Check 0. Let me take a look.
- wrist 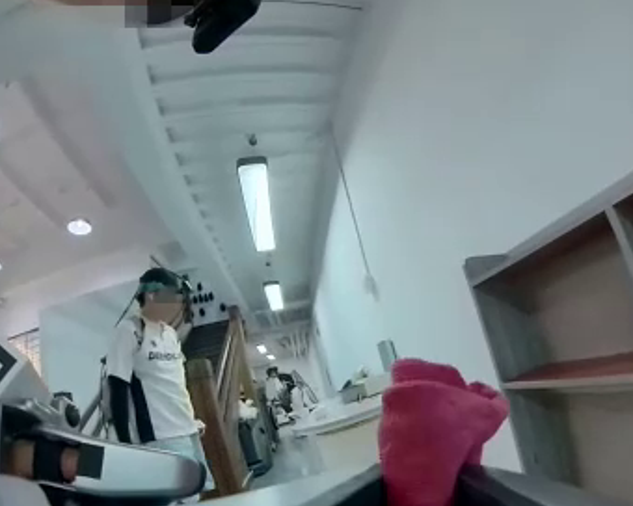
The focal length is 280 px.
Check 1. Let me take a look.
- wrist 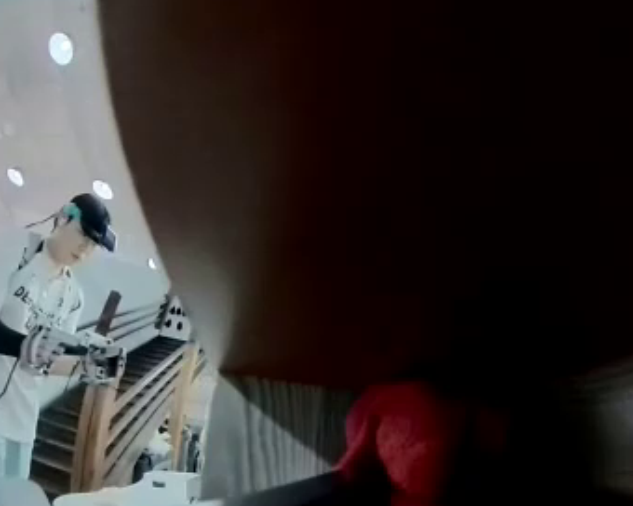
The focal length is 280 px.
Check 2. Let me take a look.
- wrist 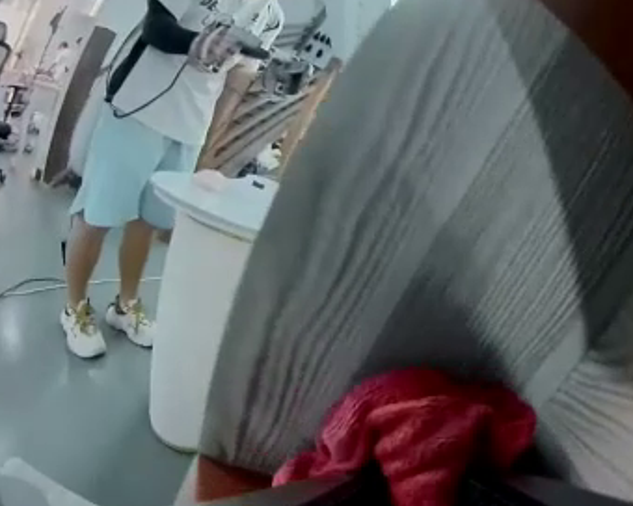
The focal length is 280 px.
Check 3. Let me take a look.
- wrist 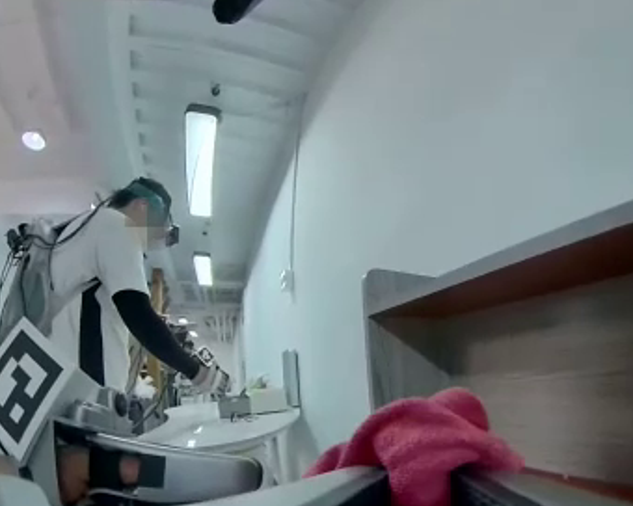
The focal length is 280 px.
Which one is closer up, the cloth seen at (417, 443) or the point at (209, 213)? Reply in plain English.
When the cloth seen at (417, 443) and the point at (209, 213) are compared by distance to the camera, the closer is the cloth seen at (417, 443).
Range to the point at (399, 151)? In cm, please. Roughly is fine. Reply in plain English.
The camera sees the point at (399, 151) at a depth of 61 centimeters.
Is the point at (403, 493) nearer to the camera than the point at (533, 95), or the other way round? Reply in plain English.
Of the point at (533, 95) and the point at (403, 493), the shallower in depth is the point at (403, 493).
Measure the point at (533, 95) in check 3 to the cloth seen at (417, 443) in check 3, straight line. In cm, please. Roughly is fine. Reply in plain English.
The distance of the point at (533, 95) in check 3 from the cloth seen at (417, 443) in check 3 is about 43 centimeters.
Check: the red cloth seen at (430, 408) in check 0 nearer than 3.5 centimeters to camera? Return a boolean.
False
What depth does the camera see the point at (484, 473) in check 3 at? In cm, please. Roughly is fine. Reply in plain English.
The distance from the camera to the point at (484, 473) in check 3 comes out to 6 centimeters.
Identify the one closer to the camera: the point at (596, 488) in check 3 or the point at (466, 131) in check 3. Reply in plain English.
Between the point at (466, 131) in check 3 and the point at (596, 488) in check 3, the nearer to the camera turns out to be the point at (596, 488) in check 3.
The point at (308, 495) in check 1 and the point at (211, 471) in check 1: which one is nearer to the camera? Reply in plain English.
Between the point at (308, 495) in check 1 and the point at (211, 471) in check 1, the one more in the foreground is the point at (308, 495) in check 1.
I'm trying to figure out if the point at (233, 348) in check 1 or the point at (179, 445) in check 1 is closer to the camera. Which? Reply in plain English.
Between the point at (233, 348) in check 1 and the point at (179, 445) in check 1, the lens is nearest to the point at (233, 348) in check 1.
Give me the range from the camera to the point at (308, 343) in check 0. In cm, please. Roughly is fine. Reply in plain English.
The camera is separated from the point at (308, 343) in check 0 by 399 centimeters.
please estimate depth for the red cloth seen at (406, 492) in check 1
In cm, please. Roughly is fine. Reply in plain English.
The depth of the red cloth seen at (406, 492) in check 1 is 7 centimeters.
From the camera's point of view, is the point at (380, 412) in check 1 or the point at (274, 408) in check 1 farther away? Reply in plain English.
Looking at the point at (274, 408) in check 1 and the point at (380, 412) in check 1, the one further back is the point at (274, 408) in check 1.
